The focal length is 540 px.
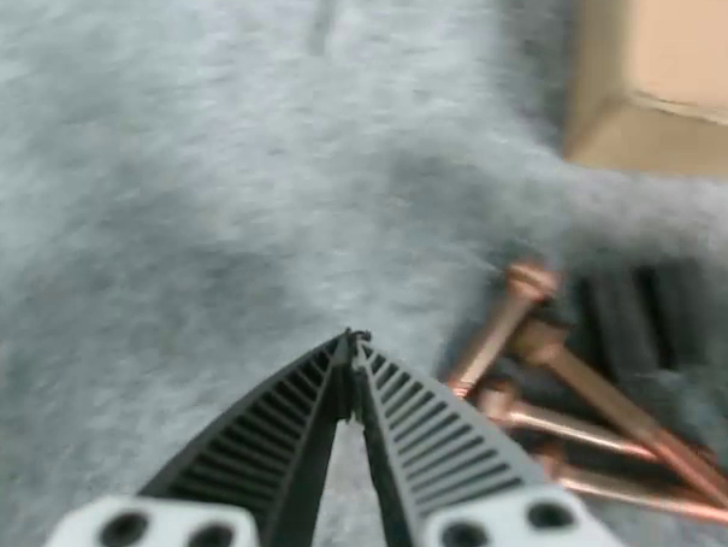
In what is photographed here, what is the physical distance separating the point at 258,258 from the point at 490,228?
8.4 centimetres

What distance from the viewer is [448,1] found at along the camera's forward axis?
21.3 centimetres

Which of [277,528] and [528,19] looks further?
[528,19]

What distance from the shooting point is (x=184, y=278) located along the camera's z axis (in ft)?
0.64

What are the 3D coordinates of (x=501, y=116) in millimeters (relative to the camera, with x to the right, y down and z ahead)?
(51, -58, 201)

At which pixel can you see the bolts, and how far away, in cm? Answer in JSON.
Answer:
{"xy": [578, 428], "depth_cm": 16.7}

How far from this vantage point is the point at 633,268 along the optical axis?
7.29 inches

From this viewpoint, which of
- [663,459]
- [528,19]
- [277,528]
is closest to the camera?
[277,528]

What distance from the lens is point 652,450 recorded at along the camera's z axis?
16.0 cm

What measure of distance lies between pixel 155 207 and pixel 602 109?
0.16 m

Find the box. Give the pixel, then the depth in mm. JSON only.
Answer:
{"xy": [660, 90], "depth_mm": 148}

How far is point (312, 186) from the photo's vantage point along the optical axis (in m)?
0.20

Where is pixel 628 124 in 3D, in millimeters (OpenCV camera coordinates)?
(78, -44, 160)

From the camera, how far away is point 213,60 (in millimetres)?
214

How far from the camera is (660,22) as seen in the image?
0.499ft

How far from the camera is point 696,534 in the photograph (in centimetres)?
16.7

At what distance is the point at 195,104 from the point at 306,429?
15.5cm

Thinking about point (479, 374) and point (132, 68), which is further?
point (132, 68)

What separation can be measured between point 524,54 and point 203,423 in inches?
6.98
